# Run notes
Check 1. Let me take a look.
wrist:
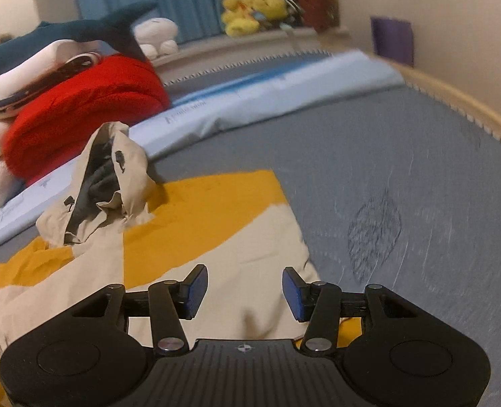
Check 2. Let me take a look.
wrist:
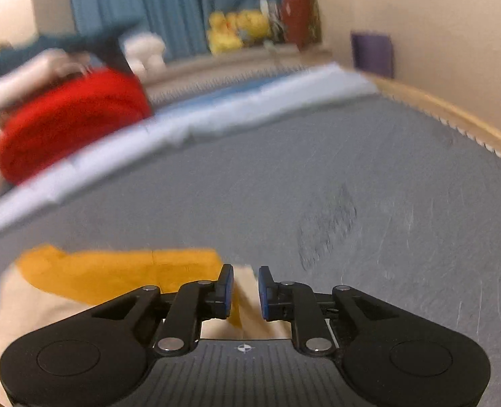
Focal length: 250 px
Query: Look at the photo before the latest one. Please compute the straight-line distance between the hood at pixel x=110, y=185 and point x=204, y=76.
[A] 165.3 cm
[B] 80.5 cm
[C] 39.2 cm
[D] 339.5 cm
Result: B
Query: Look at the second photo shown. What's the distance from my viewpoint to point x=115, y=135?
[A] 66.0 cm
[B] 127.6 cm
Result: A
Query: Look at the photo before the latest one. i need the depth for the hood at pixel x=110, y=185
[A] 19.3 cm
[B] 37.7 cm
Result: B
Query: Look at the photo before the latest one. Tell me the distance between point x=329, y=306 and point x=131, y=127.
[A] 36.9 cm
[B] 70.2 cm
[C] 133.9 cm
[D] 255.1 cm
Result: B
